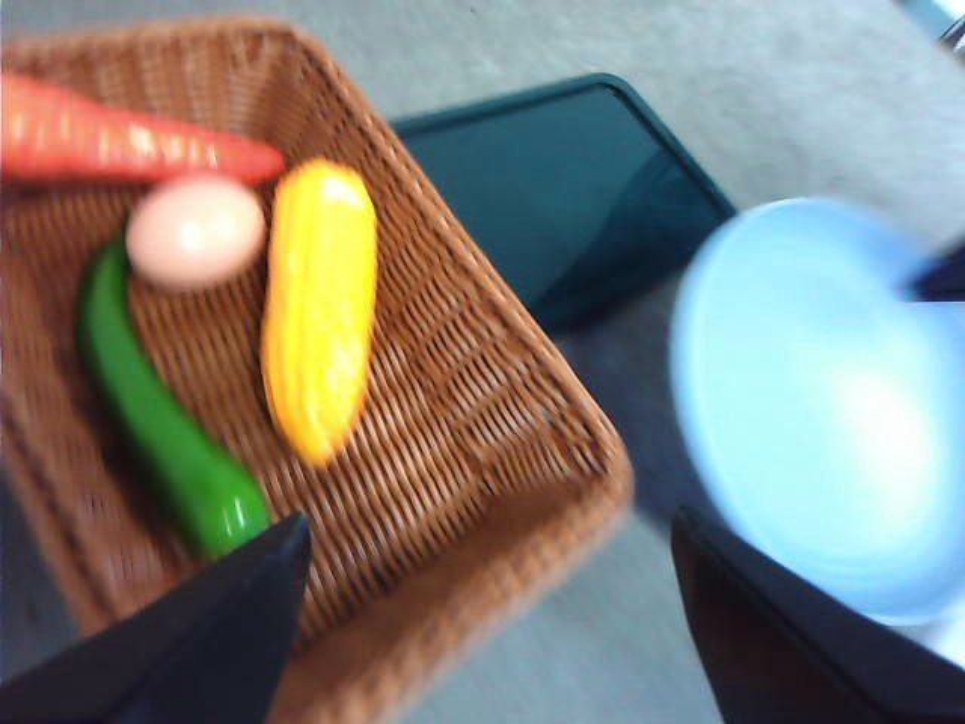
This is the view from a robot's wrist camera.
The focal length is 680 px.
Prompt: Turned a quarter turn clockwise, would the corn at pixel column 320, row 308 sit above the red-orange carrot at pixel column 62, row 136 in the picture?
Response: No.

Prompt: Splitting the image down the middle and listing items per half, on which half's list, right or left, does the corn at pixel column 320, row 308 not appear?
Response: Right.

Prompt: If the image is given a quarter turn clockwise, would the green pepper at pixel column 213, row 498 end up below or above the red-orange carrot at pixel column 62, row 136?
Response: Below.

